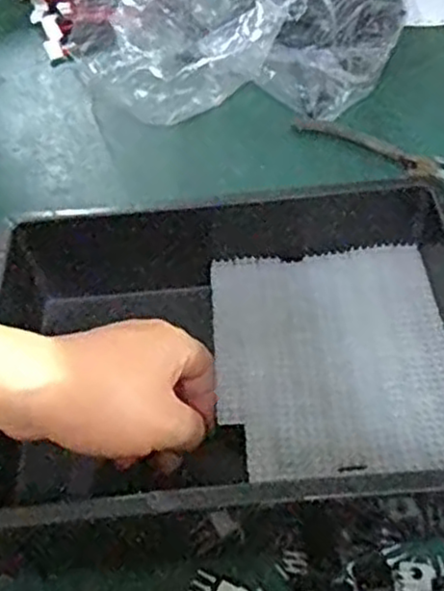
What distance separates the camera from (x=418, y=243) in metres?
0.49

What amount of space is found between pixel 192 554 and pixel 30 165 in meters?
0.37

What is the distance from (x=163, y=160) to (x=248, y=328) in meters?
0.23

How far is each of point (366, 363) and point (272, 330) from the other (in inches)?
2.36

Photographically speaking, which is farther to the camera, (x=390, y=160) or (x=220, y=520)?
(x=390, y=160)

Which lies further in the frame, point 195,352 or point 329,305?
point 329,305

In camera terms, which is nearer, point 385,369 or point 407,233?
point 385,369

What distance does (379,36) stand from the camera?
26.73 inches

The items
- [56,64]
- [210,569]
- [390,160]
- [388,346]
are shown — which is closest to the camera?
[210,569]

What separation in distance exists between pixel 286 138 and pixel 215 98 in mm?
89

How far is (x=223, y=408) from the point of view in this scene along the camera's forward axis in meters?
0.43

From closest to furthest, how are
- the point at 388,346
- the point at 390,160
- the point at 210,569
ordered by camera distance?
the point at 210,569 → the point at 388,346 → the point at 390,160

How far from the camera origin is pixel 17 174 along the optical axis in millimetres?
619

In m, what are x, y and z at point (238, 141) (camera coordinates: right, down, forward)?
(0.015, -0.138, 0.627)

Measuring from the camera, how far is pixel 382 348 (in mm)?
444

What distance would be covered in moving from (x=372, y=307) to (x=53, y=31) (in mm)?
501

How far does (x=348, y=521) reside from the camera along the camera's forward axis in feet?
1.35

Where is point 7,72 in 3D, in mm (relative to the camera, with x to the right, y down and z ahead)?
(-226, -234, 728)

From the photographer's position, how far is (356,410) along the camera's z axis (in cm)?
42.4

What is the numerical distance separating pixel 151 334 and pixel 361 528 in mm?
153

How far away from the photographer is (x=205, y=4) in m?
0.59

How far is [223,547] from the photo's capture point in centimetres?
40.8

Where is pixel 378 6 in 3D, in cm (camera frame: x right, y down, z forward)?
(15.8, -28.9, 68.4)
